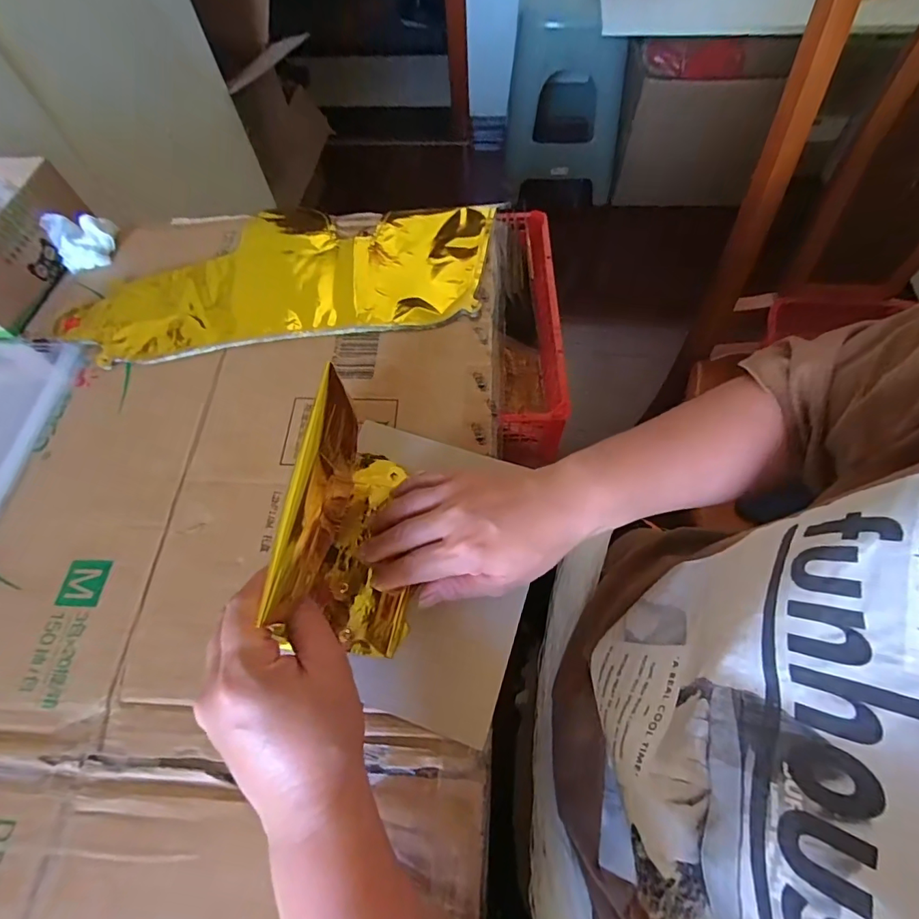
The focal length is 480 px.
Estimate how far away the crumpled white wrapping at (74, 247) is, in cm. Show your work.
Endpoints: (41, 228), (117, 228)
Real size: about 7.9 cm
Size in pixels = 117 - 41 = 76 px
Depth = focal length * real size / size in pixels = 480 * 7.9 / 76 = 49.9 cm
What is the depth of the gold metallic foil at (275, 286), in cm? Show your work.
Endpoints: (61, 318), (486, 262)
Real size: about 42.5 cm
Size in pixels = sqrt((486 - 61)^2 + (318 - 262)^2) = 429 px
Depth = focal length * real size / size in pixels = 480 * 42.5 / 429 = 47.6 cm
